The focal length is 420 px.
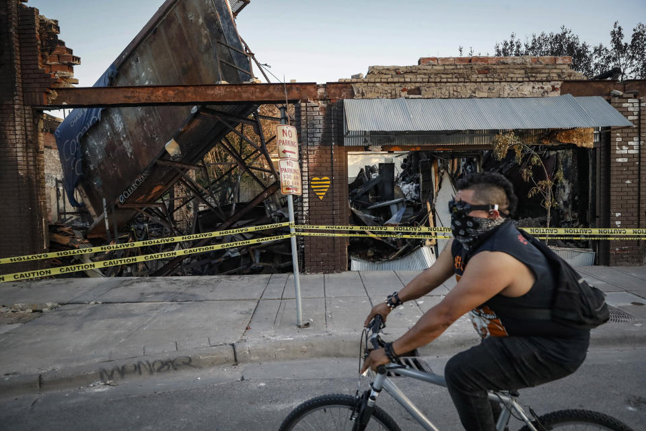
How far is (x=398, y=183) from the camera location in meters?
13.3

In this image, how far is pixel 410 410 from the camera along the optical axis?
2189mm

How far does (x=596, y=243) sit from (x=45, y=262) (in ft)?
37.5

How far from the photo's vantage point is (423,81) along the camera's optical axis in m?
8.44

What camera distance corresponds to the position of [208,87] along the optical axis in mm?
7922

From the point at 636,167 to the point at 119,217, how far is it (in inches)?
460

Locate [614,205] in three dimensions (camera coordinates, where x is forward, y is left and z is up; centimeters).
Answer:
(851, -587, 20)

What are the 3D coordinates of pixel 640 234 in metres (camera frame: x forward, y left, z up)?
(7.87, -5.91, -0.36)

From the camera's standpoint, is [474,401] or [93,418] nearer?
[474,401]

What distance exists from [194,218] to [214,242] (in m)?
1.03

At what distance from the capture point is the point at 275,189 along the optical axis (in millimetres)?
9781

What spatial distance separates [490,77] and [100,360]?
8.20m

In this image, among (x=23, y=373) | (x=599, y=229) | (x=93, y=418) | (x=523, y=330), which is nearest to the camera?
(x=523, y=330)

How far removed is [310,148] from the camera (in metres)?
8.52

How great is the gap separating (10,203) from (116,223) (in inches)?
103

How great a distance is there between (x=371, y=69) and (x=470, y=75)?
6.54 feet

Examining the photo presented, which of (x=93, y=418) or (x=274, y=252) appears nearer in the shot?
(x=93, y=418)

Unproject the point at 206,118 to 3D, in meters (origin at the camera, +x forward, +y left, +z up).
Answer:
(9.05, 2.48, 2.08)

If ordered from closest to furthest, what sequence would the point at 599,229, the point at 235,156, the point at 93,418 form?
1. the point at 93,418
2. the point at 599,229
3. the point at 235,156

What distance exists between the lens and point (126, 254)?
445 inches

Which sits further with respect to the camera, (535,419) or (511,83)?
(511,83)

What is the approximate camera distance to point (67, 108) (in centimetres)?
816

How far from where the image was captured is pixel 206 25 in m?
8.39
